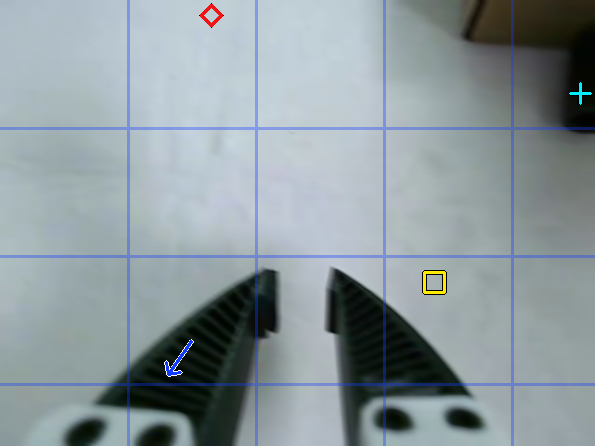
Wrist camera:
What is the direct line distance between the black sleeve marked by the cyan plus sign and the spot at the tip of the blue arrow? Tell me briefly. About 0.168m apart.
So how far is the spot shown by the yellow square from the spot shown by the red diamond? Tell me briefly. I'd say 0.157m.
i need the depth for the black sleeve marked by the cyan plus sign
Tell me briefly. Roughly 0.156m from the viewpoint.
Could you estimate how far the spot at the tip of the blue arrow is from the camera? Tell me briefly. I'd estimate 0.086m.
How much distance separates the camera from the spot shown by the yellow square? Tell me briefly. The camera is 0.154m from the spot shown by the yellow square.
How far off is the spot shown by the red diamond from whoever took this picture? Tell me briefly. 0.199m, roughly.
